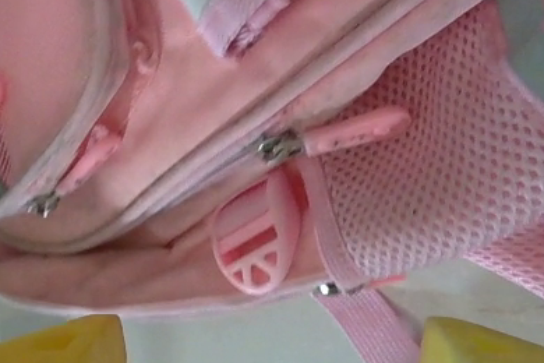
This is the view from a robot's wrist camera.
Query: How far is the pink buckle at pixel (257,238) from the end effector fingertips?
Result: 81 mm.
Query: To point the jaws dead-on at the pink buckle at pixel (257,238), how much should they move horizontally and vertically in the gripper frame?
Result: Left 5 mm / down 32 mm.
